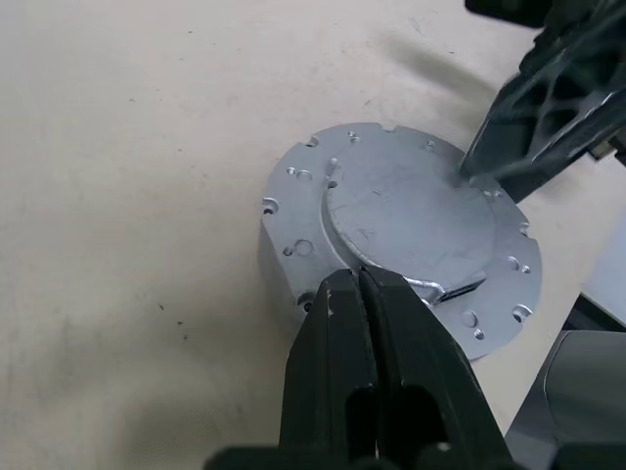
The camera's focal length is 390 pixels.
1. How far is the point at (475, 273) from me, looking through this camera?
4.3 inches
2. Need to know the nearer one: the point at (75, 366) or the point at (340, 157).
the point at (75, 366)
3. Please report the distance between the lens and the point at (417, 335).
2.7 inches
